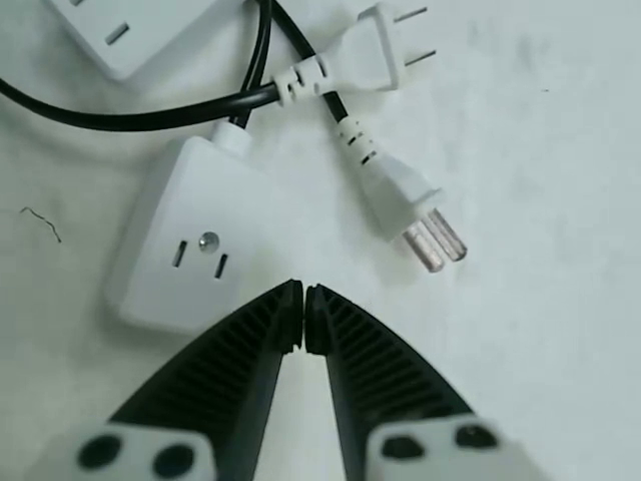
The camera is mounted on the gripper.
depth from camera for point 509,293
0.148 metres, roughly.
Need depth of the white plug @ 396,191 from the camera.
Estimated at 0.123 metres.
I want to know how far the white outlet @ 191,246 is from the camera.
I'd say 0.112 metres.
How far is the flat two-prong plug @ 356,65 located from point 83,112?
About 0.079 metres, straight-line.
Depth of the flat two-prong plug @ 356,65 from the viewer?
I'd estimate 0.125 metres.
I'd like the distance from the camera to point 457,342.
About 0.146 metres.
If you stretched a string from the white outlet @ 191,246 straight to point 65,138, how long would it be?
Estimated: 0.055 metres.
